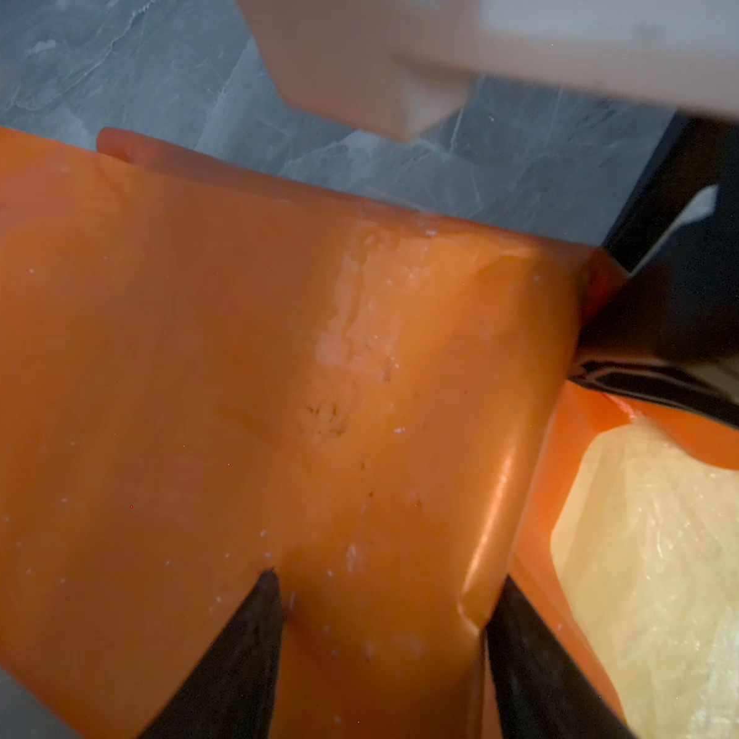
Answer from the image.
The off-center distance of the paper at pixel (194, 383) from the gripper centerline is 54 mm left.
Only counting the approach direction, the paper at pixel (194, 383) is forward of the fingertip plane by 38 mm.
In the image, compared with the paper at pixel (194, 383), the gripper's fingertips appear lower.
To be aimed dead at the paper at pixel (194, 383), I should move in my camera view up.
